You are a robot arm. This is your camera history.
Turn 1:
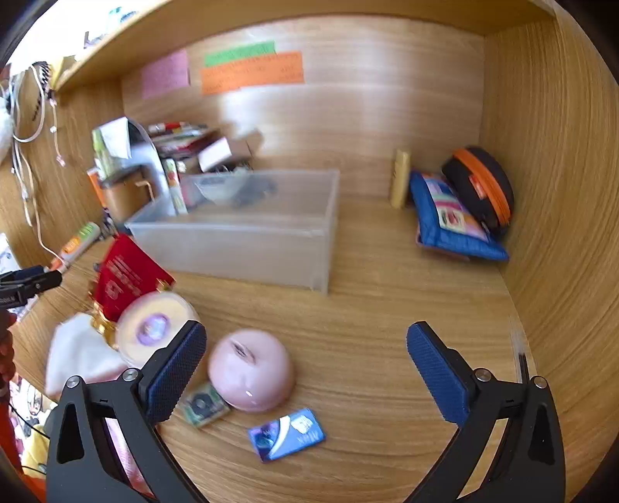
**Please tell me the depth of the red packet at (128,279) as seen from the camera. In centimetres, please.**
16.2cm

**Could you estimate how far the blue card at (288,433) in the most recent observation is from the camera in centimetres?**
13.4cm

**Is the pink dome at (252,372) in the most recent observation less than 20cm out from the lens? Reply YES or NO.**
YES

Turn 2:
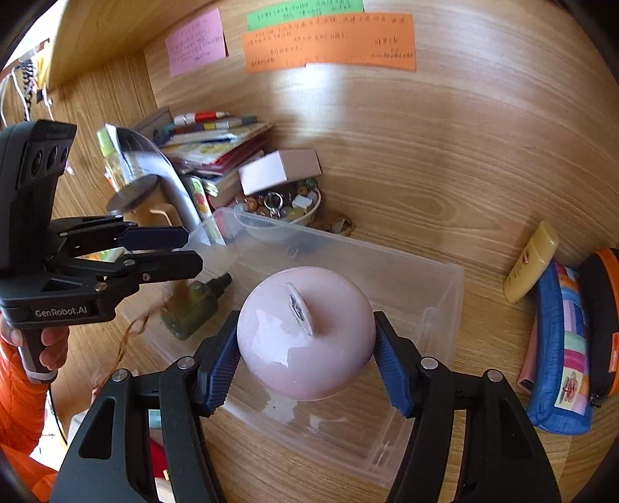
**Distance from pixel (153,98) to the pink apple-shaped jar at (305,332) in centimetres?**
53.4cm

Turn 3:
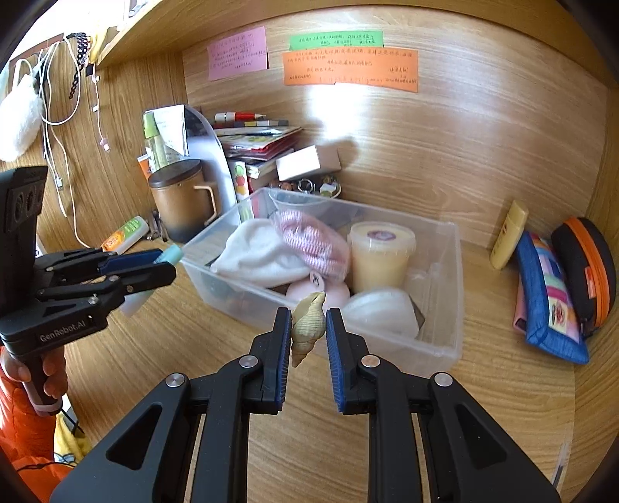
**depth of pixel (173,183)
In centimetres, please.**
29.1cm

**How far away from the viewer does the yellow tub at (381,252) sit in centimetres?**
20.3cm

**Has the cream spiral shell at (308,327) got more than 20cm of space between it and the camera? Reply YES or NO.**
NO

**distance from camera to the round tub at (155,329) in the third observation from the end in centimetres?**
14.0cm

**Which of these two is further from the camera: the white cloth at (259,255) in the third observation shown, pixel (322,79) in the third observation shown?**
Pixel (322,79) in the third observation shown

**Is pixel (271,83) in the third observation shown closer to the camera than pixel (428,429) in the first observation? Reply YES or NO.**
NO

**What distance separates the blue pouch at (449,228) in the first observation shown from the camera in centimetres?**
24.2cm

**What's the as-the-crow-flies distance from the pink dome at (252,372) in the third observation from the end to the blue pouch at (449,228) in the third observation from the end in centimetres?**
25.0cm

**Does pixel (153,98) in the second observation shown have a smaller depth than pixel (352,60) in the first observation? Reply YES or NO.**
NO

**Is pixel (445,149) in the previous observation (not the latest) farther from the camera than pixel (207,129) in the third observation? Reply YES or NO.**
NO

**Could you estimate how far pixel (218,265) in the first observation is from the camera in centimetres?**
25.6cm

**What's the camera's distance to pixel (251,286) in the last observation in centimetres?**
18.1cm

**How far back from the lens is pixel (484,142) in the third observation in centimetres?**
23.1cm

